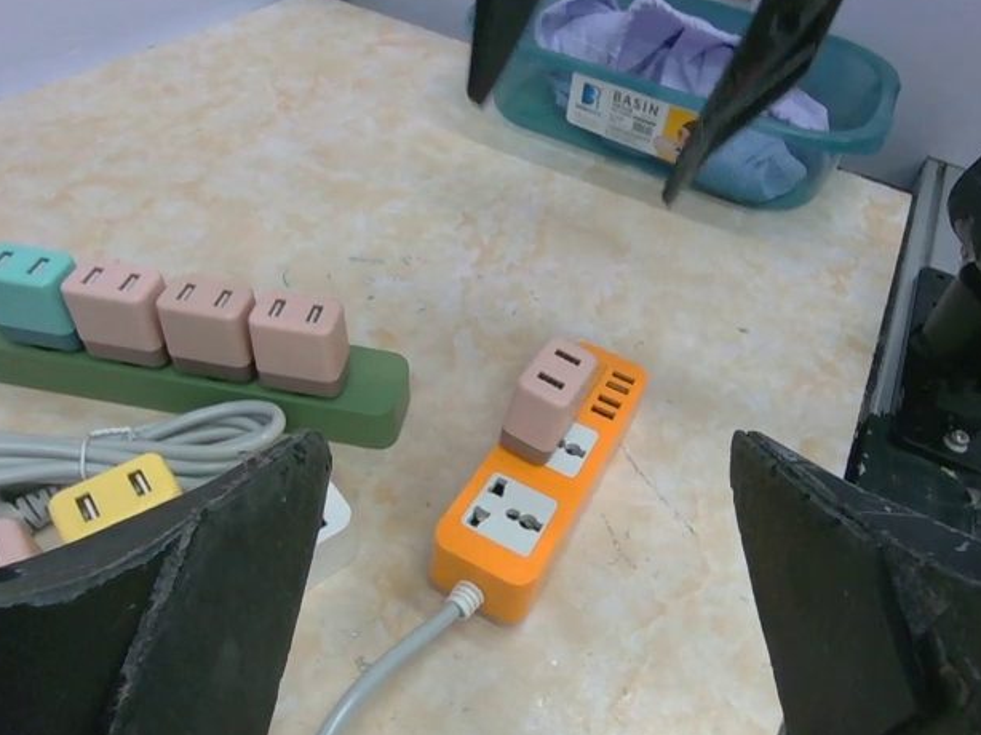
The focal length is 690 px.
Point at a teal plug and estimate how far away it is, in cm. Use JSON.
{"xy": [19, 272], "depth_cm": 31.9}
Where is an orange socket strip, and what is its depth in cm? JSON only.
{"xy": [504, 528], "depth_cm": 29.9}
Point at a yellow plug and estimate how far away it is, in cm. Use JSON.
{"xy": [119, 494], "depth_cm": 24.8}
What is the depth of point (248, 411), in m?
0.339
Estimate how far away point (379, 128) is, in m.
0.604
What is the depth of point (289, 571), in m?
0.127
